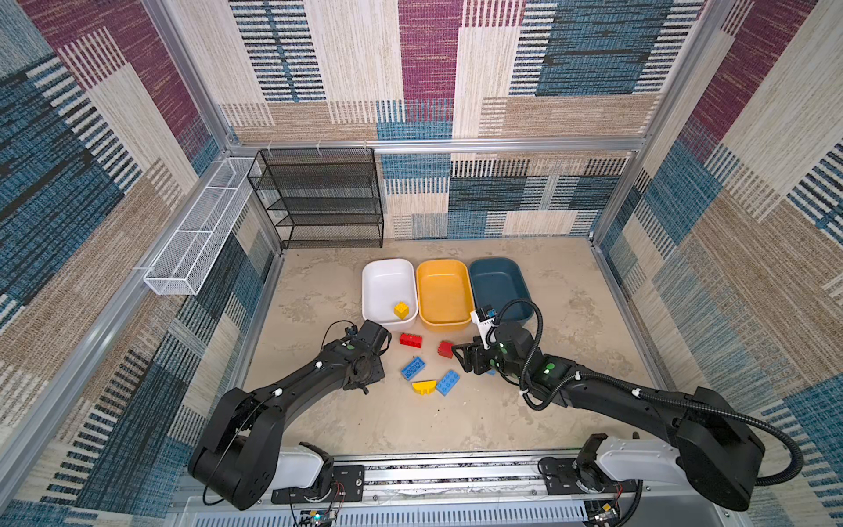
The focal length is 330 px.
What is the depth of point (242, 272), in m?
1.039
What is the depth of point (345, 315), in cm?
104.0
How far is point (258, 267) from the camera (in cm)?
114.2
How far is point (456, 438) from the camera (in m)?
0.812
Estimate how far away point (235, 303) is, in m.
0.997
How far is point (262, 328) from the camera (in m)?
1.016
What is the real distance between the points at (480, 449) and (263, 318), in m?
0.743
